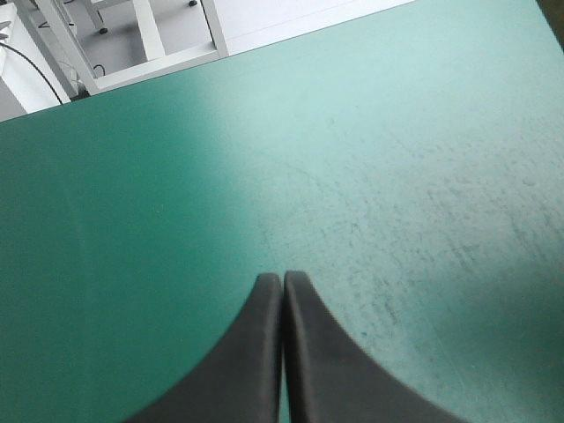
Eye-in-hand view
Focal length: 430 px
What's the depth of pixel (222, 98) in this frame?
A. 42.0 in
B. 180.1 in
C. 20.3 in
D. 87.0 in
C.
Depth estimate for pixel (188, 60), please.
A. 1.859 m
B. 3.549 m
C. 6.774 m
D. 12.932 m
A.
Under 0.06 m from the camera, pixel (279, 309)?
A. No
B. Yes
A.
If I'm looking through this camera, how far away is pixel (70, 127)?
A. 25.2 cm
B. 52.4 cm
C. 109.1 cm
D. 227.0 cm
B.
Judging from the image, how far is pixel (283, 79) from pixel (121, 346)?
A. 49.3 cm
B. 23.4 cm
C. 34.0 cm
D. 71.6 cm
C.
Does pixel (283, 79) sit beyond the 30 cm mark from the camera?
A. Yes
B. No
A.
